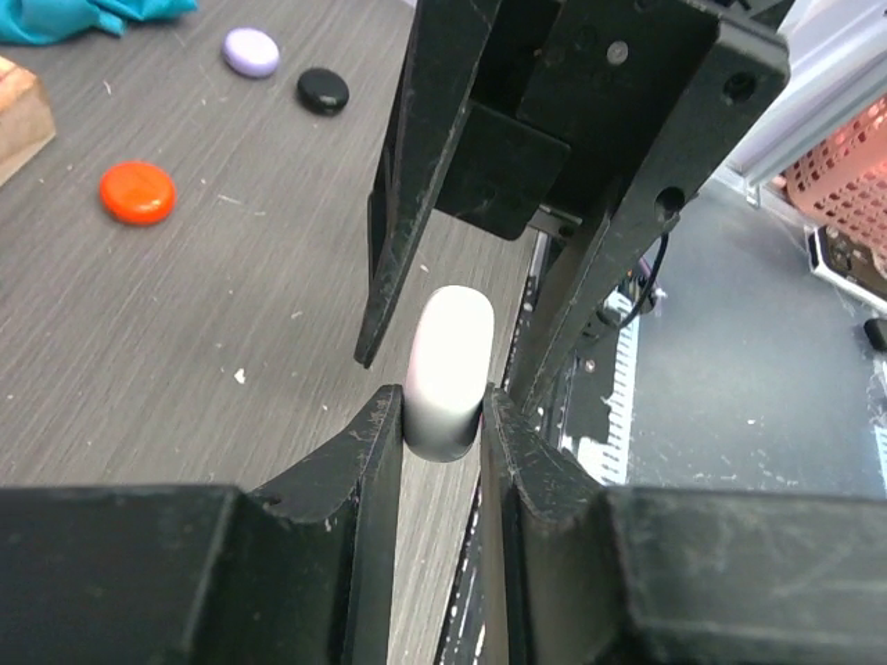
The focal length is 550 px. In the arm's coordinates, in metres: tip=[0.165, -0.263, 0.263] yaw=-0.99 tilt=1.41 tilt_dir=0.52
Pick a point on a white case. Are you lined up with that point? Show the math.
White case: pixel (451, 366)
Spot straight below the gripper: (435, 395)
Gap right in the picture: about -0.004 m
Gap up in the picture: about -0.002 m
Picture right, in the arm's axes = (cos(yaw), sin(yaw)) = (cos(-0.99), sin(-0.99)) = (0.549, -0.836)
Picture up, in the arm's axes = (-sin(yaw), cos(yaw)) = (0.836, 0.549)
Move = gap right * picture right + gap up * picture up = -0.004 * (0.549, -0.836) + (-0.002) * (0.836, 0.549) = (-0.004, 0.002) m
Goal = tip + move = (0.165, -0.263) + (-0.004, 0.002) = (0.161, -0.261) m
Length of the move = sqrt((-0.004)^2 + 0.002^2) = 0.004 m
Lined up (within 0.02 m)? 0.004 < 0.02, so yes
